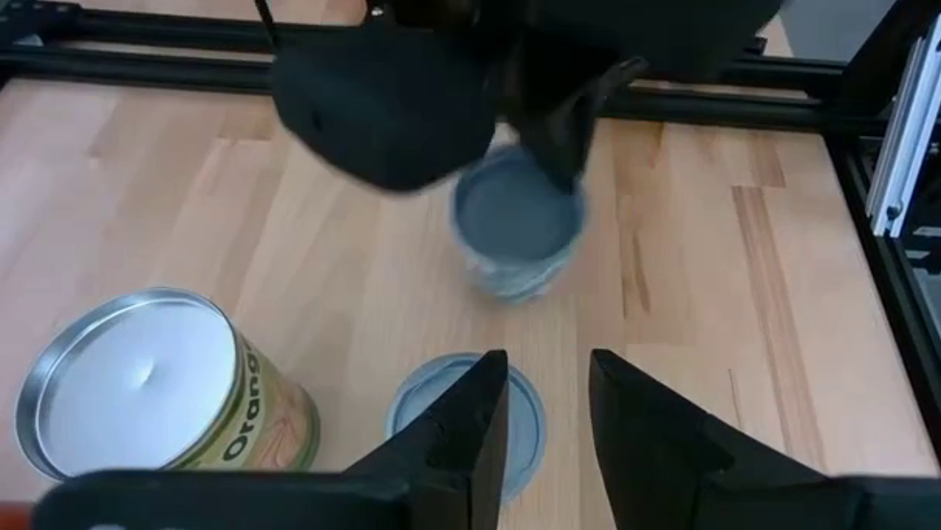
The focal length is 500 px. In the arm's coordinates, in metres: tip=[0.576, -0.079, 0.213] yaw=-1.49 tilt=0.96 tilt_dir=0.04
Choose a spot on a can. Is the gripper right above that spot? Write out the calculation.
Can: pixel (157, 394)
Going straight down, the gripper lands at: (498, 526)
Offset right in the image ≈ -0.124 m
Offset up in the image ≈ 0.019 m
Image right, in the arm's axes = (cos(yaw), sin(yaw)) = (cos(-1.49), sin(-1.49)) = (0.081, -0.997)
Image up, in the arm's axes = (-sin(yaw), cos(yaw)) = (0.997, 0.081)
Move = offset right × image right + offset up × image up = -0.124 × (0.081, -0.997) + 0.019 × (0.997, 0.081) = (0.009, 0.125) m
Goal = tip + move = (0.576, -0.079) + (0.009, 0.125) = (0.585, 0.046) m
Distance to move = √(0.009² + 0.125²) = 0.125 m
Lined up (within 0.02 m)? 0.125 ≥ 0.02, so no
